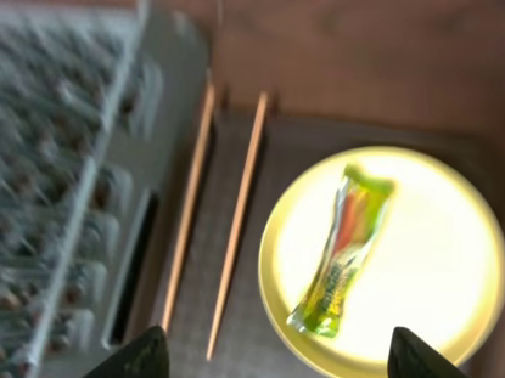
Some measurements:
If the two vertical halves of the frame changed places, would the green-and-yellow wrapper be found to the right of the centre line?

no

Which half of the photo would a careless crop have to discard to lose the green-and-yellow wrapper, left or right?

right

